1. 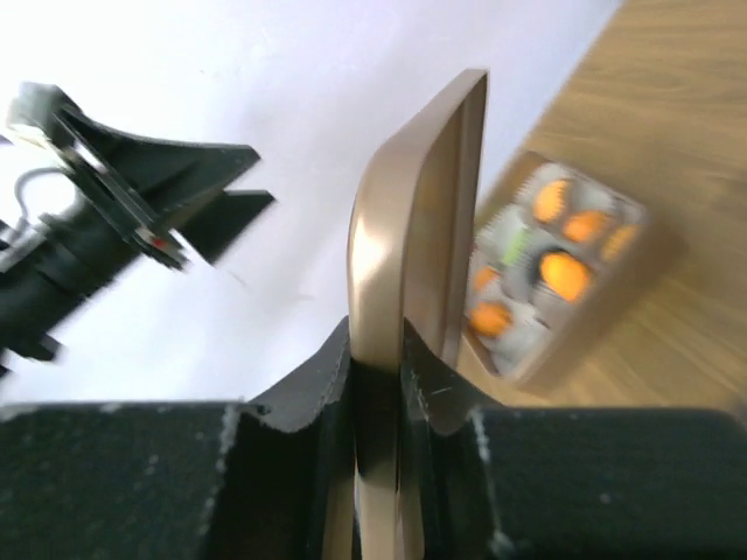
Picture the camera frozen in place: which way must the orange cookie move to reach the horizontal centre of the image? left
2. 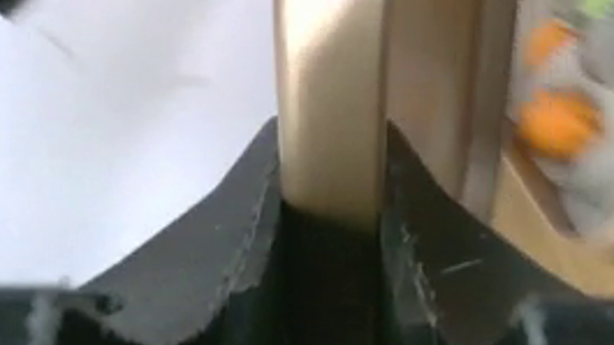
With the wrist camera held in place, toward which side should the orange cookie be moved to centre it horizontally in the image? left
